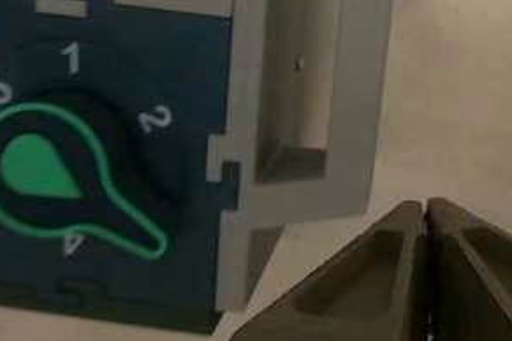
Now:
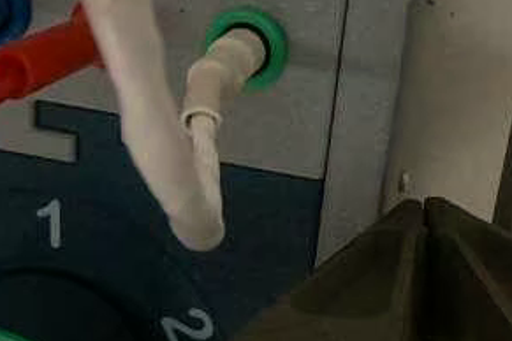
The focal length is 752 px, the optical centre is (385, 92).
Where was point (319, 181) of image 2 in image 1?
[229, 19]
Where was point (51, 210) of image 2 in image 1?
[72, 48]
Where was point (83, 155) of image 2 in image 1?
[91, 13]
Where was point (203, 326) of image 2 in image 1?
[164, 117]
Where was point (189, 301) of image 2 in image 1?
[157, 102]
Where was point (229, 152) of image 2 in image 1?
[176, 0]
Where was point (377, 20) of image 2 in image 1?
out of view
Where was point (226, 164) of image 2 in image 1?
[174, 10]
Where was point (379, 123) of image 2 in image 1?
out of view
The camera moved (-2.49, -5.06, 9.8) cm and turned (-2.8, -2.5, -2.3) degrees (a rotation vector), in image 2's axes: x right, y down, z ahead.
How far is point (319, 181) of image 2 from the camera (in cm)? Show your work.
In image 1: (229, 19)
Lens distortion: small
With the camera's turn undone = (229, 19) rotated by (2.8, 2.5, 2.3) degrees = (266, -23)
Disparity in y = -23 - 181 = -204 px
Pixels from centre = -23 - 92 = -115 px
Depth = (focal length * move down - pixels from centre * move ahead) / disparity = (752 * (-5.06) - (-115) * 9.8) / (-204) = (-3805.12 - (-1127)) / (-204) = -2678.12 / (-204) = 13.1 cm
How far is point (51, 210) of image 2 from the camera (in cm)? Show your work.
In image 1: (72, 48)
Lens distortion: small
With the camera's turn undone = (72, 48) rotated by (2.8, 2.5, 2.3) degrees = (111, 0)
Disparity in y = 0 - 210 = -210 px
Pixels from centre = 0 - 92 = -92 px
Depth = (focal length * move down - pixels from centre * move ahead) / disparity = (752 * (-5.06) - (-92) * 9.8) / (-210) = (-3805.12 - (-901.6)) / (-210) = -2903.52 / (-210) = 13.8 cm
